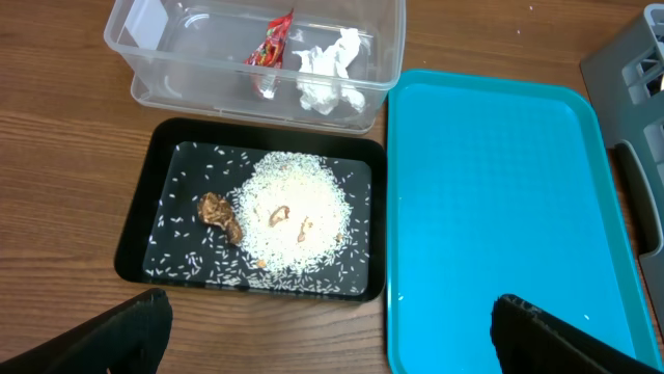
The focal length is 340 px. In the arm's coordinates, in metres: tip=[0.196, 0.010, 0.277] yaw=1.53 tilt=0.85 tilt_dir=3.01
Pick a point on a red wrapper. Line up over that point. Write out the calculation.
Red wrapper: pixel (266, 56)
Spot straight below the gripper: (302, 320)
Gap right in the image ≈ -0.060 m
Gap up in the image ≈ 0.304 m
Image right, in the arm's axes = (cos(yaw), sin(yaw)) = (cos(1.53), sin(1.53)) = (0.041, 0.999)
Image up, in the arm's axes = (-sin(yaw), cos(yaw)) = (-0.999, 0.041)
Move = gap right × image right + gap up × image up = -0.060 × (0.041, 0.999) + 0.304 × (-0.999, 0.041) = (-0.306, -0.047) m
New position = tip + move = (0.196, 0.010) + (-0.306, -0.047) = (-0.110, -0.037) m
Distance to move = √((-0.306)² + (-0.047)²) = 0.310 m
Lined up already (within 0.02 m)? 0.310 ≥ 0.02, so no
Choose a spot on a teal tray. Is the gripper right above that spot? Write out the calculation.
Teal tray: pixel (505, 226)
Spot straight below the gripper: (302, 320)
Gap right in the image ≈ 0.247 m
Gap up in the image ≈ 0.110 m
Image right, in the arm's axes = (cos(yaw), sin(yaw)) = (cos(1.53), sin(1.53)) = (0.041, 0.999)
Image up, in the arm's axes = (-sin(yaw), cos(yaw)) = (-0.999, 0.041)
Move = gap right × image right + gap up × image up = 0.247 × (0.041, 0.999) + 0.110 × (-0.999, 0.041) = (-0.100, 0.251) m
New position = tip + move = (0.196, 0.010) + (-0.100, 0.251) = (0.096, 0.261) m
Distance to move = √((-0.100)² + 0.251²) = 0.270 m
Lined up (within 0.02 m)? 0.270 ≥ 0.02, so no
